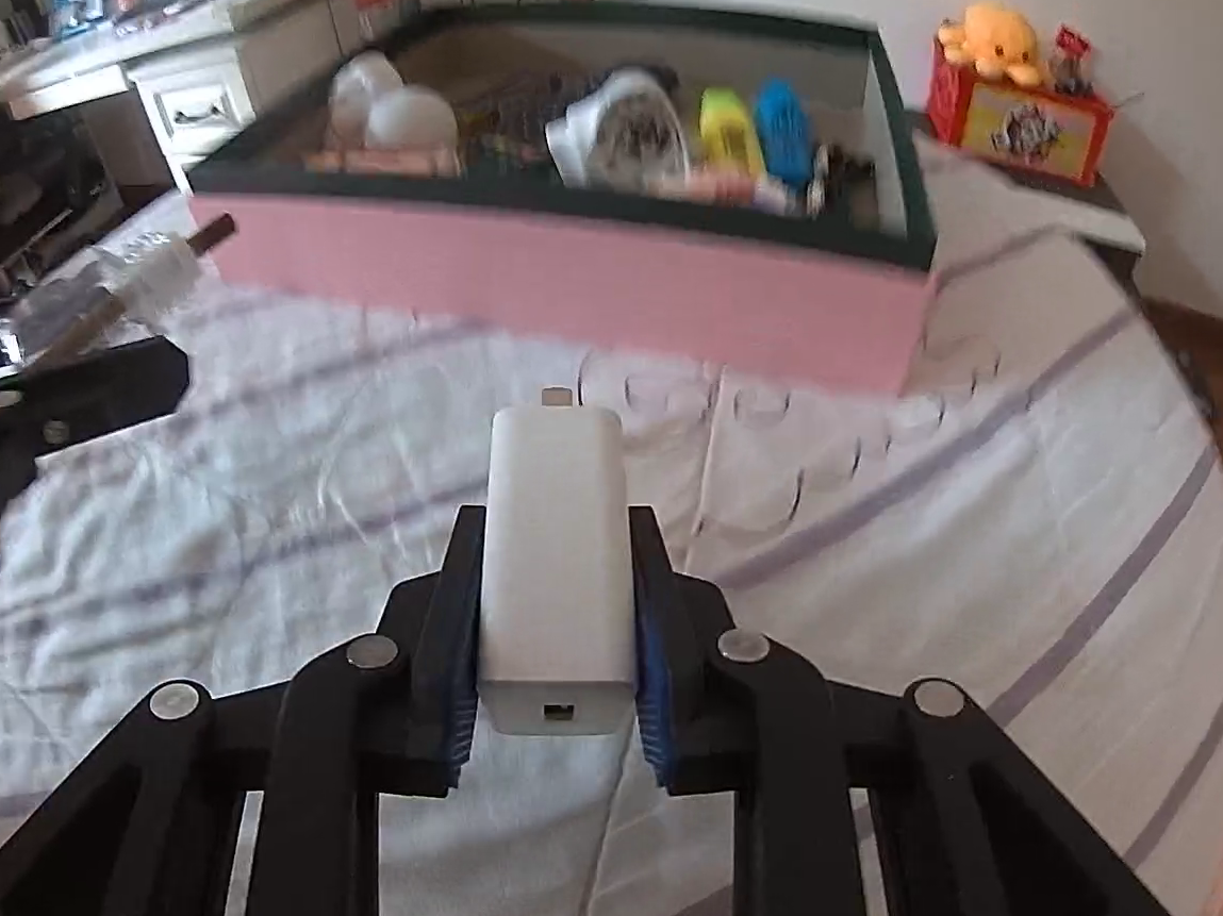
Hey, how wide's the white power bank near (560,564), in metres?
0.022 metres

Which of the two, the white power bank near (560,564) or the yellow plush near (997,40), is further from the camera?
The yellow plush

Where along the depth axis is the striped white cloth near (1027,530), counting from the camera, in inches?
5.6 inches

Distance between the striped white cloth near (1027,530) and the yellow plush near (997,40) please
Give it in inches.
41.6 inches

